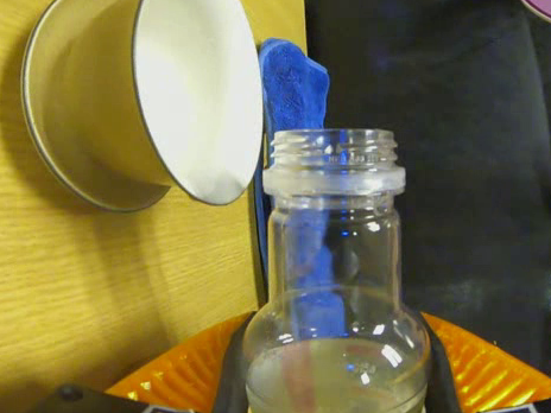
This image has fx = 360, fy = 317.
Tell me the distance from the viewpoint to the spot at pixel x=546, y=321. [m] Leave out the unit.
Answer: 0.397
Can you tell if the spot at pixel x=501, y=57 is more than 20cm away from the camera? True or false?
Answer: True
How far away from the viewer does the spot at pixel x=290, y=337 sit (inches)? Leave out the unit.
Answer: 4.0
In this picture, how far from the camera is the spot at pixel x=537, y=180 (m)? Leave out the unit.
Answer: 0.406
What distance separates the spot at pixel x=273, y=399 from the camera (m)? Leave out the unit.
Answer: 0.095
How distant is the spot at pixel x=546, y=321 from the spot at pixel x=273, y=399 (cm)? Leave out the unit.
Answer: 52.0
